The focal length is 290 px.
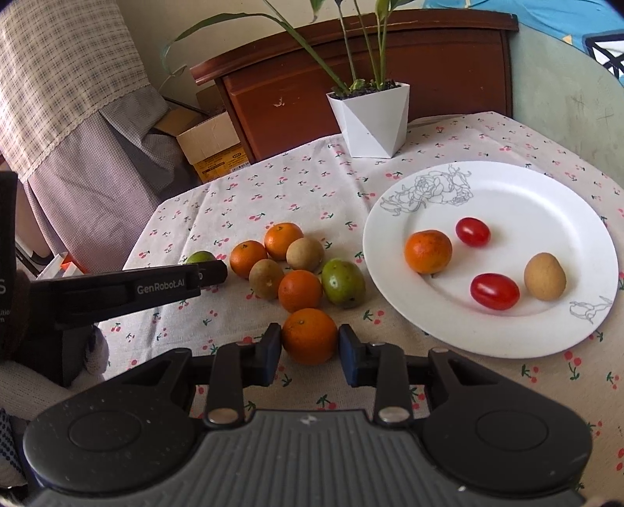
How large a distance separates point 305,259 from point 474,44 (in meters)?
0.407

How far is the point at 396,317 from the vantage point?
0.550 ft

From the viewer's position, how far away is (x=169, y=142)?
0.491m

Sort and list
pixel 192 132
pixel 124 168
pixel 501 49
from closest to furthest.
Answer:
pixel 501 49 → pixel 124 168 → pixel 192 132

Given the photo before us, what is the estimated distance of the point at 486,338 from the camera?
0.416 feet

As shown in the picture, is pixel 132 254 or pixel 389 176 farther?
pixel 132 254

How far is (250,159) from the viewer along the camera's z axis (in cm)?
42.0

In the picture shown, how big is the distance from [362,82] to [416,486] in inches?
13.77

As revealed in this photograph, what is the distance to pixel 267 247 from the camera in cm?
23.0

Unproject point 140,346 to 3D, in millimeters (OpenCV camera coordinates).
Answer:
(-140, 71, 209)

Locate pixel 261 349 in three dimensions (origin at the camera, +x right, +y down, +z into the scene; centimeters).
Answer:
(-1.7, 3.2, 10.2)

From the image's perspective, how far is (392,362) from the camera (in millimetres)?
82

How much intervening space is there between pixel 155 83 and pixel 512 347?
91.7cm

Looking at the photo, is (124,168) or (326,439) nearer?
(326,439)

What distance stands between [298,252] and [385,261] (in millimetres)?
62

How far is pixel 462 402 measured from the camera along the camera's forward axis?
56 mm

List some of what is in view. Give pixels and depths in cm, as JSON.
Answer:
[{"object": "orange", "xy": [309, 341], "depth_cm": 13.1}, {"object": "brown fruit", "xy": [545, 277], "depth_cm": 12.3}, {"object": "white plate", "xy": [527, 195], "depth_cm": 19.7}]

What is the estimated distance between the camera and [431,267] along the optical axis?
165 millimetres
